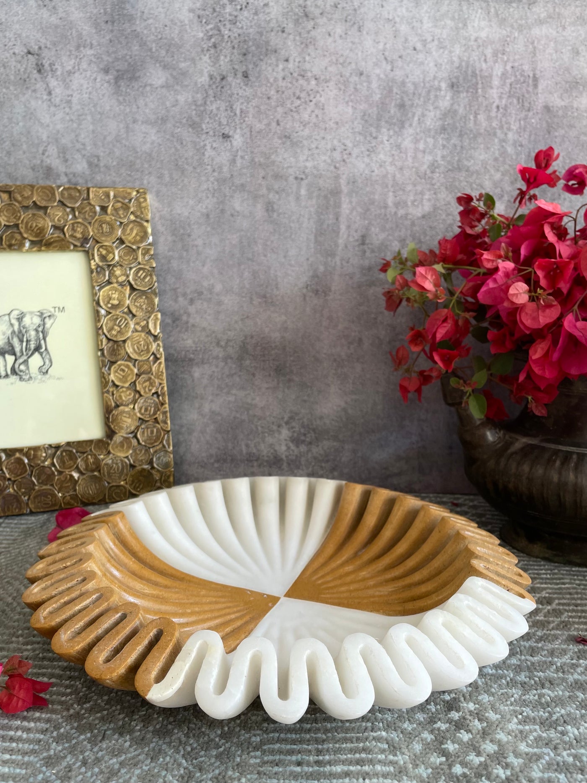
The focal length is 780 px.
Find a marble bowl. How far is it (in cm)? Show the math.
Location: (277, 598)
Endpoints: (27, 594), (531, 602)
Size in the image = √((531 - 27)² + (602 - 594)²) = 504 px
Physical size ≈ 30.0 cm
Depth = focal length · physical size / size in the image = 780 · 30.0 / 504 = 46.4 cm
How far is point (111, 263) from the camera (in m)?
0.586
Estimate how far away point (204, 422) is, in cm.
64.6
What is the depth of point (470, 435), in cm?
56.3
